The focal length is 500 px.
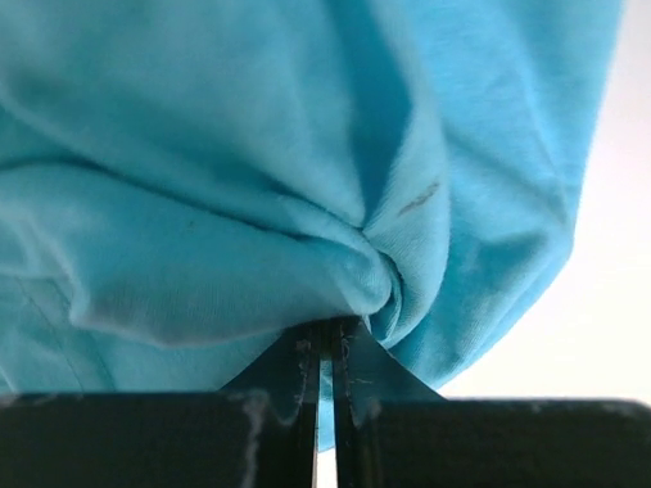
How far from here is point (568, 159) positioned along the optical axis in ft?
0.450

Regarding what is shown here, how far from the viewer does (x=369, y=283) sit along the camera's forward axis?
0.146 m

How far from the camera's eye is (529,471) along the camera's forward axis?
31 mm

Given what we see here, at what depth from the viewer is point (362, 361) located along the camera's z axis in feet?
0.306

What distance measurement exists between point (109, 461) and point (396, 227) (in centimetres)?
11.4

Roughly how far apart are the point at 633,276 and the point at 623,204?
0.124ft

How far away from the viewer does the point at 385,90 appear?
0.396 feet

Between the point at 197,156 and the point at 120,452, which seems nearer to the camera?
the point at 120,452

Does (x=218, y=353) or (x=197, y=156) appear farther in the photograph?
(x=218, y=353)

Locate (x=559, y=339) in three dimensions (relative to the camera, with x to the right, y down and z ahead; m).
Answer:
(0.090, 0.037, 0.191)

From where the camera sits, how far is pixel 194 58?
0.115 m

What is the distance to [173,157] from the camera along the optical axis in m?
0.128

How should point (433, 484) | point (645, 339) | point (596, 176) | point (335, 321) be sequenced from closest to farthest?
point (433, 484)
point (335, 321)
point (596, 176)
point (645, 339)

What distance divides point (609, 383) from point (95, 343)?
208mm

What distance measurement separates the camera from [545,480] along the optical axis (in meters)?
0.031

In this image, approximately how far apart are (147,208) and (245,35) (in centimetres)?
5.3

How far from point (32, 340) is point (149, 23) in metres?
0.102

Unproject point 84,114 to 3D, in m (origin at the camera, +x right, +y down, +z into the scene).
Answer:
(-0.059, -0.031, 0.122)

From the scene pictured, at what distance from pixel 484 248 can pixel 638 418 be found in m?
0.120

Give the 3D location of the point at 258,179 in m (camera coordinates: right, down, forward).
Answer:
(-0.018, -0.017, 0.132)

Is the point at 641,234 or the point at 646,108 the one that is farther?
the point at 641,234

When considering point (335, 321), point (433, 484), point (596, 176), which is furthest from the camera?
point (596, 176)

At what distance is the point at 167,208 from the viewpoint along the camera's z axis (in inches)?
5.36
